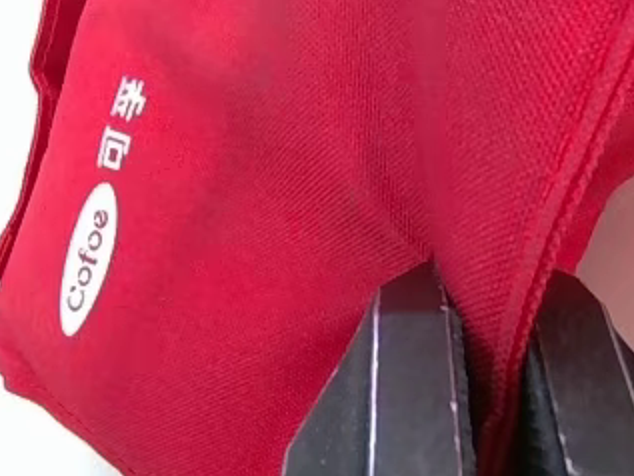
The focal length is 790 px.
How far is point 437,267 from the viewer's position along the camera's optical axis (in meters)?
0.085

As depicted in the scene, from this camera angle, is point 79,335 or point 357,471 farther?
point 79,335

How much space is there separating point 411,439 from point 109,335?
3.87 inches

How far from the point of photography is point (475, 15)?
7.8cm

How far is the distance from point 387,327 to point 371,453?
0.015m

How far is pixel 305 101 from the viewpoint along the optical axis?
0.112m

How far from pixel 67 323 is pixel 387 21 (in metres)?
0.097

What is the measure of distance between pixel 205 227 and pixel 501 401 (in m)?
0.070

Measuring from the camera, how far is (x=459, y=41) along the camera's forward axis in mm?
80

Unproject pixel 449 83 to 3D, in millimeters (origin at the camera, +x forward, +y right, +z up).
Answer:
(81, 14, 16)

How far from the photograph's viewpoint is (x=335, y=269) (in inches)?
4.22

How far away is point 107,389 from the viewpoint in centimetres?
14.8

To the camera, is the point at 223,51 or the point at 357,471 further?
the point at 223,51

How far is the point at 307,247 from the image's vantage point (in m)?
0.111

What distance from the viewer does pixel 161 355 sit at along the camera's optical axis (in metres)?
0.134

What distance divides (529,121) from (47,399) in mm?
152

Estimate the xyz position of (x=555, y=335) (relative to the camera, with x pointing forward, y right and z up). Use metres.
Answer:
(0.070, 0.022, -0.009)

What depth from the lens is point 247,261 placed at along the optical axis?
12.0 cm

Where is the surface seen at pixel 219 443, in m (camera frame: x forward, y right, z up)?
(0.124, -0.015, -0.032)
